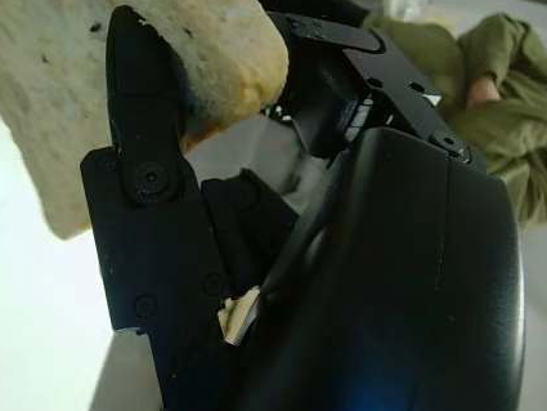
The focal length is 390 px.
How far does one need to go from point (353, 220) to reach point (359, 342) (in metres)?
0.02

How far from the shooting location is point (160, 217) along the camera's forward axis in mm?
76

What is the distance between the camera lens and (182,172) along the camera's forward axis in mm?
80

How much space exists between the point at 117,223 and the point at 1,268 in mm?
406

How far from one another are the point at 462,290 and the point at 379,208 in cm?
1.9

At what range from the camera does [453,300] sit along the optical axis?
6.3 cm

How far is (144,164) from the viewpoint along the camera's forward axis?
0.255ft

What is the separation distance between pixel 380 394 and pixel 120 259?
0.165ft

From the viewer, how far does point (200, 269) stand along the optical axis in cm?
7.4

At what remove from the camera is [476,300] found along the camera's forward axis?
0.06 metres

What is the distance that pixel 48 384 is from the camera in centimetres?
53.3

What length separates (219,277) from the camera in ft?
0.24

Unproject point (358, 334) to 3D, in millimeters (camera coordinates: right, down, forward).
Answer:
(12, 19, 57)

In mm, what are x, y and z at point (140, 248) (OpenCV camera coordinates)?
(-26, 8, 74)

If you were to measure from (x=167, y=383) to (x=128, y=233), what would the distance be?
2.9 cm

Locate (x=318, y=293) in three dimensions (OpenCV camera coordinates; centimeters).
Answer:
(0.7, 1.4, 6.1)

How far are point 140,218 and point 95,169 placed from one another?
0.047ft

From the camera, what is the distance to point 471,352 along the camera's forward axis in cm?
6.0
